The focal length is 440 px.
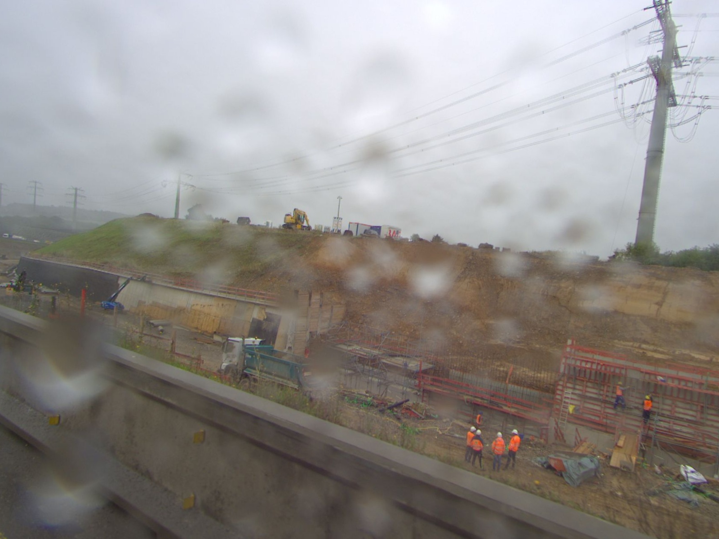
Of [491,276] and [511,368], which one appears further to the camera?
[491,276]

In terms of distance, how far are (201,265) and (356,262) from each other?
27.0 m

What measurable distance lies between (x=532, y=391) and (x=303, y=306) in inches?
1092

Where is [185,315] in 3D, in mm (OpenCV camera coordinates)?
(-23961, 6141, 62476)

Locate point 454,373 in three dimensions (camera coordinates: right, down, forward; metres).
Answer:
(8.39, 8.73, 38.27)

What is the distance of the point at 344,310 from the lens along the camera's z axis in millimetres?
58033

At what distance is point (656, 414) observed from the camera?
27160 millimetres

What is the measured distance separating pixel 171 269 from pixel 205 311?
20705 millimetres

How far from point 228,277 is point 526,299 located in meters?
41.7

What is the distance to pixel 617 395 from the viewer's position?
93.4 ft

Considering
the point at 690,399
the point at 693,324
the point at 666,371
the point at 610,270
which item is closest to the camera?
the point at 690,399

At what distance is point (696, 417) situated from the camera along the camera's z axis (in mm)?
25953

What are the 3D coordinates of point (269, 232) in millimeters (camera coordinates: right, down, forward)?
(-15399, -6033, 77695)

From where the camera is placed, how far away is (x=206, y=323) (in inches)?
2324

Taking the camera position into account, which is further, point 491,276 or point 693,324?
point 491,276

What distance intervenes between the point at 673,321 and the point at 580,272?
1264cm

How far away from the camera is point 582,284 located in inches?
2140

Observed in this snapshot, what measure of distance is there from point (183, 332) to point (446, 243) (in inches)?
1533

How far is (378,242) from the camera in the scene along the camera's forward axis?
231ft

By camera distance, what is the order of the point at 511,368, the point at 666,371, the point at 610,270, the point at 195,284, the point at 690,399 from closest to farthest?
1. the point at 690,399
2. the point at 666,371
3. the point at 511,368
4. the point at 610,270
5. the point at 195,284

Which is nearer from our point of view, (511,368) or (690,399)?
(690,399)

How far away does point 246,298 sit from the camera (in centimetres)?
5399

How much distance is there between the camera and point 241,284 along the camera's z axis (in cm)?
6062
